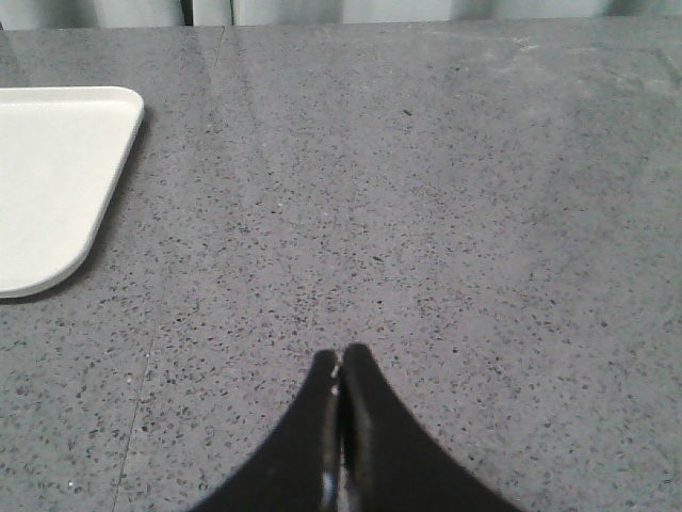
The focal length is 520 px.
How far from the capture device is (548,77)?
47.5cm

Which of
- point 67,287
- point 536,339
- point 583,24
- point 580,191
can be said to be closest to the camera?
point 536,339

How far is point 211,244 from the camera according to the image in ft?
1.042

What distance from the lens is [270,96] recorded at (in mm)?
450

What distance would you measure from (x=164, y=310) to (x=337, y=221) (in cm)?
11.7

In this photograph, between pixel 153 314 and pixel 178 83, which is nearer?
pixel 153 314

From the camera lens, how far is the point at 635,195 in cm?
35.2

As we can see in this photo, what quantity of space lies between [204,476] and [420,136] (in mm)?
285

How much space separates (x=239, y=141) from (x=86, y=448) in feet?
0.790

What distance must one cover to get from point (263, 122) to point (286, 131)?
0.077ft

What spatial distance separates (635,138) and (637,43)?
0.620ft

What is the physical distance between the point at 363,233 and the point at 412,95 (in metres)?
0.182

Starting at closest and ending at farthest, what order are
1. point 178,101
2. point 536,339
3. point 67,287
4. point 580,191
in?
point 536,339 → point 67,287 → point 580,191 → point 178,101

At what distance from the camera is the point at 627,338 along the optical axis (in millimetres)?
268

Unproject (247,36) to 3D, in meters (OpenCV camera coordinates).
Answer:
(-0.092, -0.211, 0.538)

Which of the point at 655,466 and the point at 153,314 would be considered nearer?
the point at 655,466

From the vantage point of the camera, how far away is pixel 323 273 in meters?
0.301

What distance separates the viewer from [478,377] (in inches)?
9.91

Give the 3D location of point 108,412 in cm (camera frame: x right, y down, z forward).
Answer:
(-10.4, 7.6, 23.9)

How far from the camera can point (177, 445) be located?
22.8 centimetres

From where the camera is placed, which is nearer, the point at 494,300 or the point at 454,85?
the point at 494,300

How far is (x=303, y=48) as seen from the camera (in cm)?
52.0

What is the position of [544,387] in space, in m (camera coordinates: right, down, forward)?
(0.097, 0.067, 0.248)
